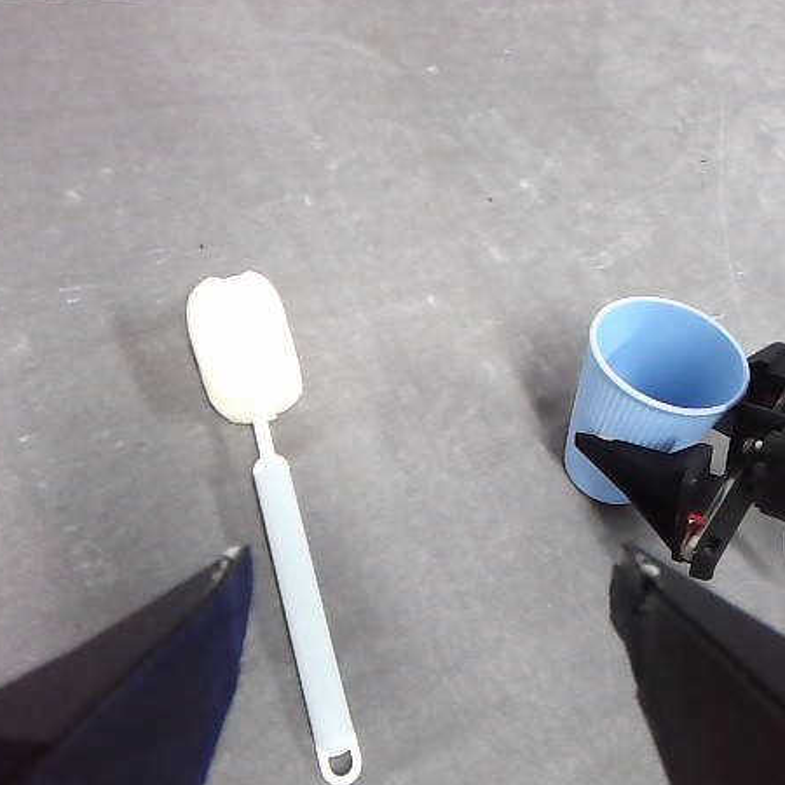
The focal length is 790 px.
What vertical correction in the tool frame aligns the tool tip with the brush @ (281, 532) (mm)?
Down by 129 mm

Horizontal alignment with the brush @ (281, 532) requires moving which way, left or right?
Left

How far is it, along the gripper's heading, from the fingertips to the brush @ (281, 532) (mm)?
245 mm

